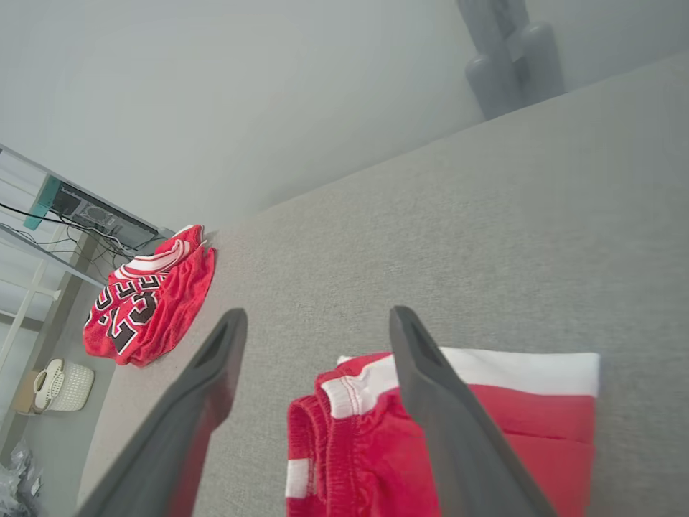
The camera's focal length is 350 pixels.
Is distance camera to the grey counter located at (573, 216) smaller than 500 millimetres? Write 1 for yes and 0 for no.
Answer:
1
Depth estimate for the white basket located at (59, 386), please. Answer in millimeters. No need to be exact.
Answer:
1182 millimetres
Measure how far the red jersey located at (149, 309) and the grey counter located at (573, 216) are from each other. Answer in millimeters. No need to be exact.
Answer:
455 millimetres
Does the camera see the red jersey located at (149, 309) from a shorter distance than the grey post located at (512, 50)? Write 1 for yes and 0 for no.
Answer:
1
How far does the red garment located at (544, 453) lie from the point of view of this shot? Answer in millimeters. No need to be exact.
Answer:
164 millimetres
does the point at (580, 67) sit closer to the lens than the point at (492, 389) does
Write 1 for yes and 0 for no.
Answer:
0
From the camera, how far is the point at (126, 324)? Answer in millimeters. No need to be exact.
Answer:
425 millimetres
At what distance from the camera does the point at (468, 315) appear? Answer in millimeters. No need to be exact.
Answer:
240 millimetres
